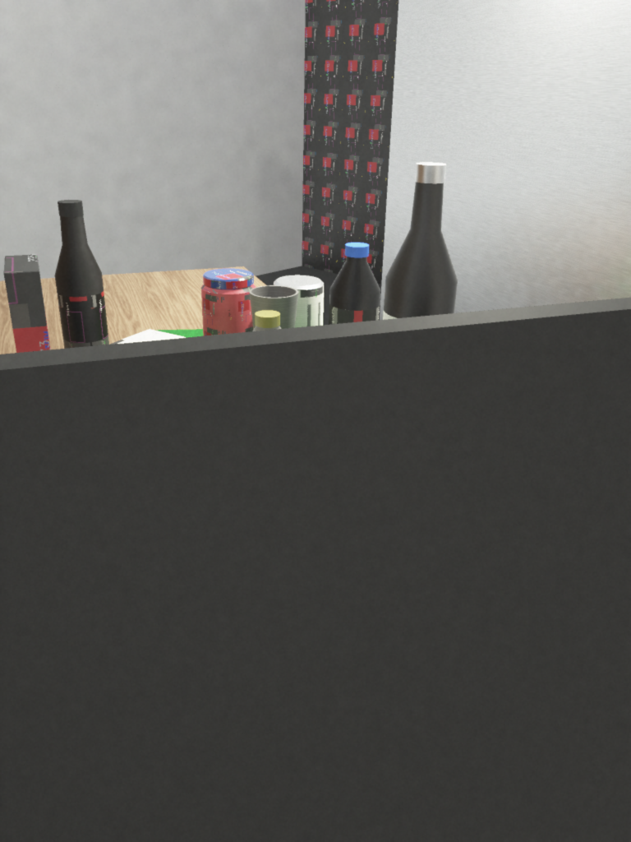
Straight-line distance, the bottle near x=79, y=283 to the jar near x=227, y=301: 8.3 in.
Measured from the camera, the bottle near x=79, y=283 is 36.4 in away.
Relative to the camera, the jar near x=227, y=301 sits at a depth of 40.9 in.
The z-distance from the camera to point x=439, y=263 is 28.7 in.
